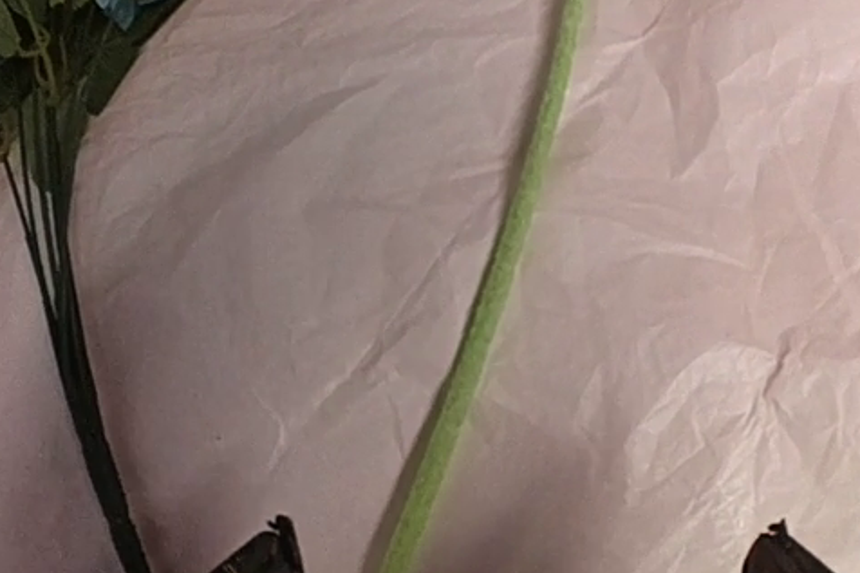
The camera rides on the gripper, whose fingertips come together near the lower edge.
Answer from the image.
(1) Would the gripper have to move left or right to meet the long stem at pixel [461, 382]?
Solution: left
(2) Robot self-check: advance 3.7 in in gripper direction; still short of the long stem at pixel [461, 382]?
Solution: Nope.
